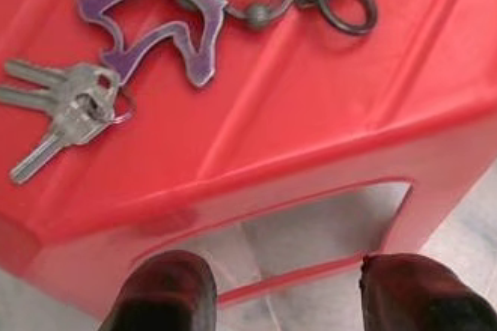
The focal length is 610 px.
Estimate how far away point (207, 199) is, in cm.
23.8
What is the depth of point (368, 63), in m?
0.242
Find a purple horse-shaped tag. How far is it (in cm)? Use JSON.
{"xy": [155, 20], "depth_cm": 24.2}
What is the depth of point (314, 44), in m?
0.243
